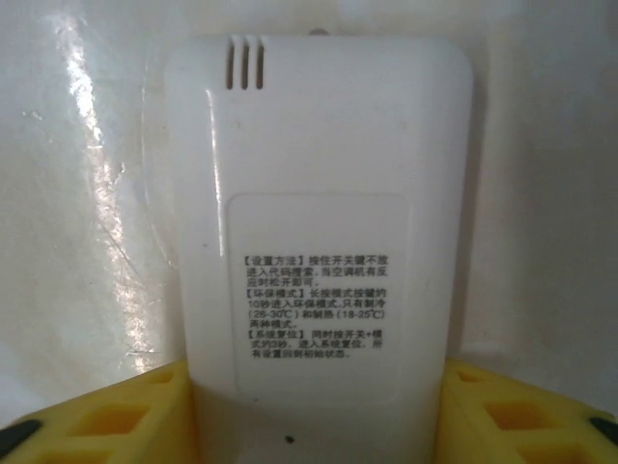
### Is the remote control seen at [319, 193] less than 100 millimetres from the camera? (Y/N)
Y

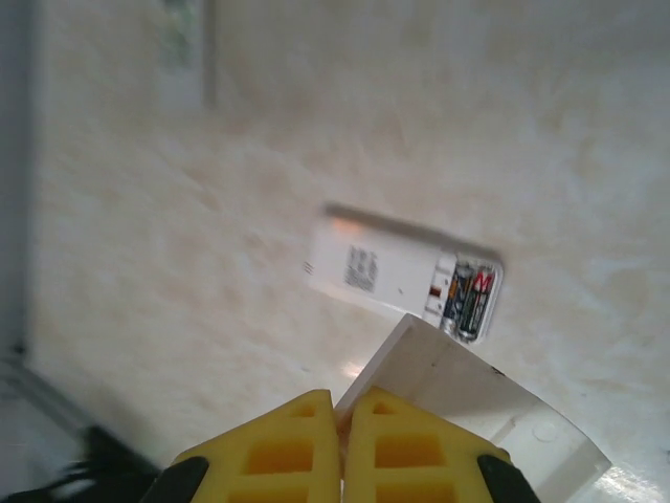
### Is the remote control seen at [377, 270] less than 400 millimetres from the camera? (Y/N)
Y

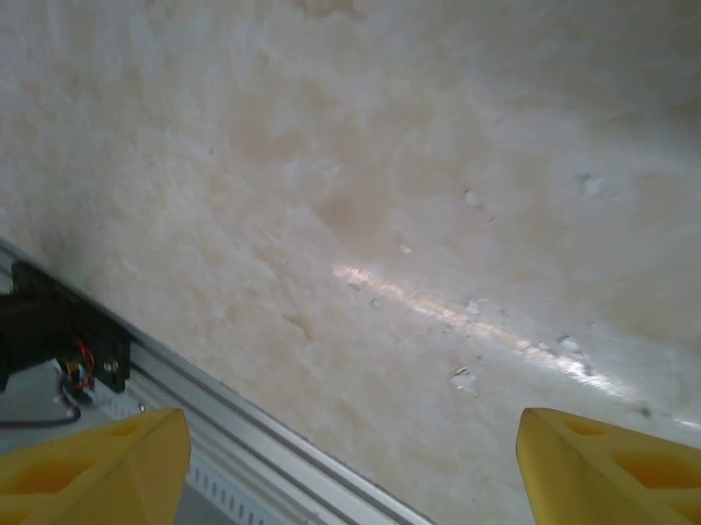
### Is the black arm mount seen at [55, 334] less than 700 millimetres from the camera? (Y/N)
Y

